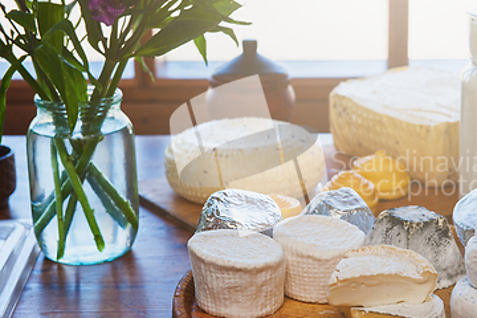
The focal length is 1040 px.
Between the cut cheese wedge seen at column 382, row 277 and the soft cheese with white mold seen at column 400, row 119, the greater distance from the camera belongs to the soft cheese with white mold.
Between point column 384, row 145 and point column 93, row 142, the greater distance from the camera belongs to point column 384, row 145.
Between point column 16, row 236 and point column 261, row 85, the greater distance from the camera belongs to point column 261, row 85.
